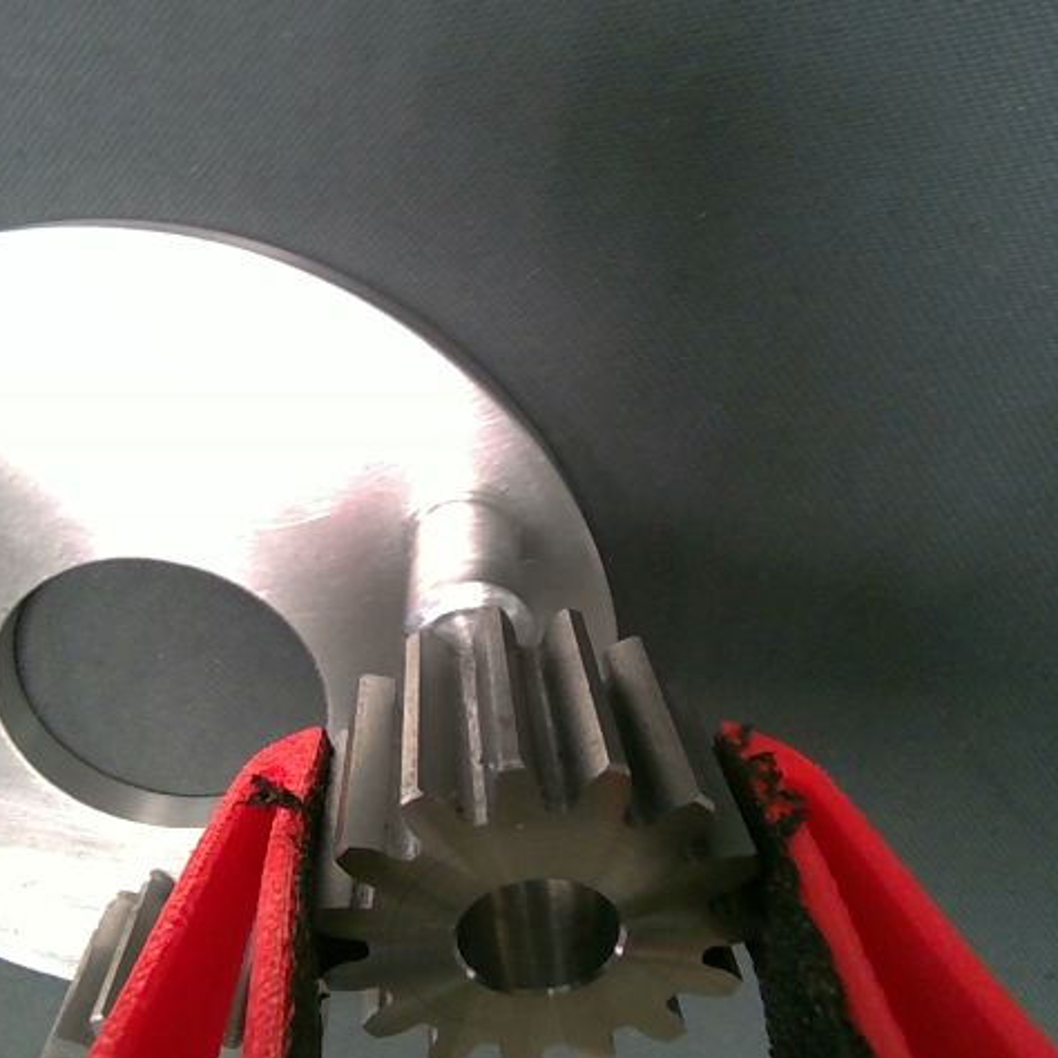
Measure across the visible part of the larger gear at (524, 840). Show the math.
Physical size: about 3.8 cm
Opposite edges: (332, 818), (756, 867)
Size in pixels = sqrt((756 - 332)^2 + (867 - 818)^2) = 427 px
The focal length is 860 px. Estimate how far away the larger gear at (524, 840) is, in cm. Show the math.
Depth = focal length * physical size / size in pixels = 860 * 3.8 / 427 = 7.7 cm
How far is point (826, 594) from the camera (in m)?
0.135
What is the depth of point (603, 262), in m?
0.112
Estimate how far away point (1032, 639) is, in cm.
13.9
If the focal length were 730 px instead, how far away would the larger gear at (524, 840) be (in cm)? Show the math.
Depth = focal length * physical size / size in pixels = 730 * 3.8 / 427 = 6.5 cm
